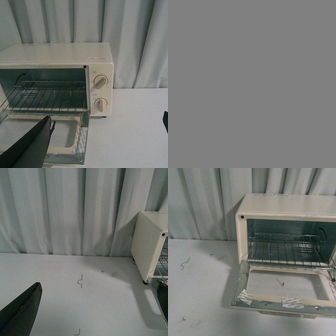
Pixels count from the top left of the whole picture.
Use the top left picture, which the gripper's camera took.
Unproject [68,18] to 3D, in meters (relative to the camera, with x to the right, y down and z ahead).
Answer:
(-0.049, -0.215, 0.459)

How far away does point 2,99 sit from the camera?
41.2 centimetres

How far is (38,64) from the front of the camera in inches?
13.75

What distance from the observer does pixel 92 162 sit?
317mm

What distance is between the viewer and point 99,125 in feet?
1.342

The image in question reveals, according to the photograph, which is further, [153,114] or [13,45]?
[13,45]

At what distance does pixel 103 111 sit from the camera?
0.388 metres

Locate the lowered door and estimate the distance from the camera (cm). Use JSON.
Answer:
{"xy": [80, 140], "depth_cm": 32.8}

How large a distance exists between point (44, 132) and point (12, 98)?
16.47 inches

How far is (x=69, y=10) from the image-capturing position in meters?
0.447

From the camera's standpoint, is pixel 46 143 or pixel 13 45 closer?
pixel 46 143

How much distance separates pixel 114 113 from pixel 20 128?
291 millimetres

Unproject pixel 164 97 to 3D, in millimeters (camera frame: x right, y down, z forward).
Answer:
(308, 52, 516)

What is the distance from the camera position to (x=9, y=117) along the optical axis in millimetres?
437

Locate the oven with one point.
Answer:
(55, 54)

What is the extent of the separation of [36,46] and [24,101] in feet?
0.625

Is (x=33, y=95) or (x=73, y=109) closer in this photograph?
(x=73, y=109)

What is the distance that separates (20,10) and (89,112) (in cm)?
39.9

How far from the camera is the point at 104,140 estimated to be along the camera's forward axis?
36.7cm
